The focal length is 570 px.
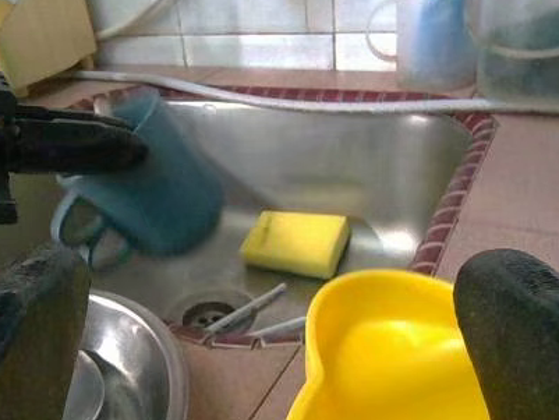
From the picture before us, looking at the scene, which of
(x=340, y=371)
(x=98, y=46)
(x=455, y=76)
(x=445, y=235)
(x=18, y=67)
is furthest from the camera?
(x=98, y=46)

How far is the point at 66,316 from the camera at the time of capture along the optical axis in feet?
0.277

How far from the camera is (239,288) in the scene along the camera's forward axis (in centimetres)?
54.5

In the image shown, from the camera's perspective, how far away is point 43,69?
0.619 m

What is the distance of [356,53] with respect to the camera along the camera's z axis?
1.929 feet

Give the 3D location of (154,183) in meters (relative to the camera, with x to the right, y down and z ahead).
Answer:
(-0.074, -0.015, 0.324)

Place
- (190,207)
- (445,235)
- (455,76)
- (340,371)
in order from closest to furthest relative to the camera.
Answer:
(340,371) < (445,235) < (190,207) < (455,76)

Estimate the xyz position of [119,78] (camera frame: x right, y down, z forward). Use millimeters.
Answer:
(-188, -153, 649)

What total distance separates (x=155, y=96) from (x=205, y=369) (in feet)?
0.585

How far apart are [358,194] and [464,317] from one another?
0.455 metres

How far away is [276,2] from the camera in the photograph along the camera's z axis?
602mm

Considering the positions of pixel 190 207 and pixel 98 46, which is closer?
pixel 190 207

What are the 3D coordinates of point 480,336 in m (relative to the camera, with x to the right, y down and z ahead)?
(0.033, 0.021, 0.094)

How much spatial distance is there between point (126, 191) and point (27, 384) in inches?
10.22

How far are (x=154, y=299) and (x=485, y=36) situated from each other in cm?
36.6

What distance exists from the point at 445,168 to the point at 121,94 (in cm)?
35.6

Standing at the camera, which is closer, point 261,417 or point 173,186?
point 261,417

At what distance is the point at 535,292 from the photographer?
81mm

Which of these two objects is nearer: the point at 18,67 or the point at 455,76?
the point at 455,76

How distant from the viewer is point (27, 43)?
59.4 cm

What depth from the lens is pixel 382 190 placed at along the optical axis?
0.535 m

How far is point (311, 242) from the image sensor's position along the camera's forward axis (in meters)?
0.555

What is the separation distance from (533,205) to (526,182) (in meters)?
0.029
